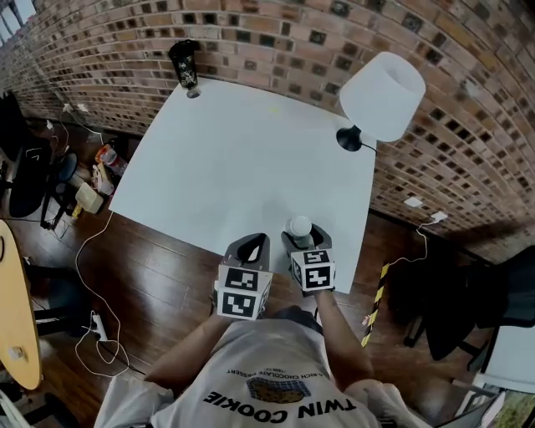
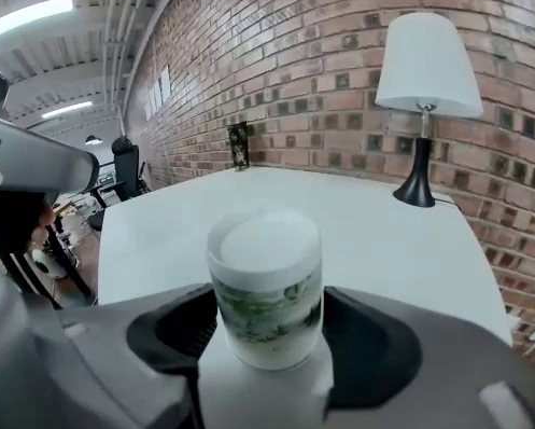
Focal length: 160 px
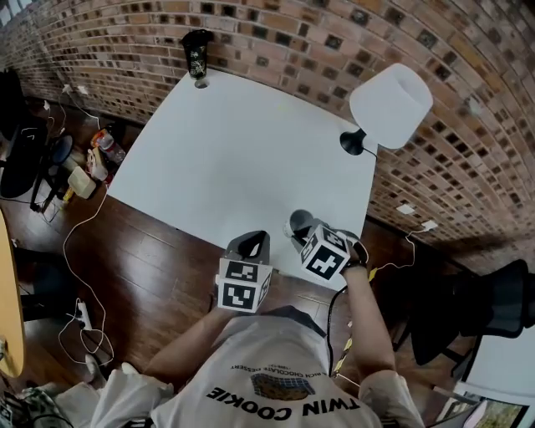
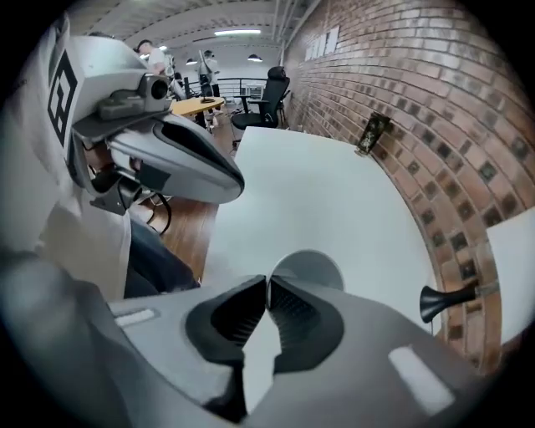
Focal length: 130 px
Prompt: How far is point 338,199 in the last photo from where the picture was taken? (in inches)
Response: 11.4

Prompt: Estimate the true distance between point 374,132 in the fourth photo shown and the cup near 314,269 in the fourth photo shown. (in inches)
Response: 24.4

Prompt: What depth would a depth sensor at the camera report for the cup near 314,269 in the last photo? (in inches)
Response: 4.8

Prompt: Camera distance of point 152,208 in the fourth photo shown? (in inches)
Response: 44.3

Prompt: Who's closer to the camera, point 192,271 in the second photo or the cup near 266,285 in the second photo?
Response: cup near 266,285 in the second photo

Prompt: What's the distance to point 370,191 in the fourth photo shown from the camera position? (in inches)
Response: 12.9

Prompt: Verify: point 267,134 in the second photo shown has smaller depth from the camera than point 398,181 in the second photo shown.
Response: no

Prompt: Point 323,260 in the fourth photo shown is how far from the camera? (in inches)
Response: 4.8

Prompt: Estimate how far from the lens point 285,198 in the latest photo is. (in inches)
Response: 10.8

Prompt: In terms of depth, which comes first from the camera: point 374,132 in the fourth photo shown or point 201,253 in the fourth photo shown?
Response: point 374,132 in the fourth photo shown

